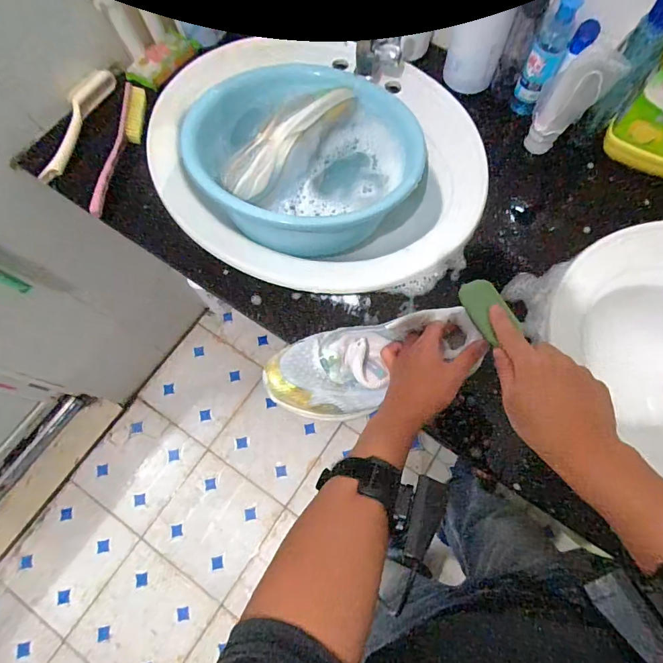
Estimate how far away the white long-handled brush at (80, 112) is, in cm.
64.3
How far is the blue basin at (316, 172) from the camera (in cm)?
59.5
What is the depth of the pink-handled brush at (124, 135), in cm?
61.8
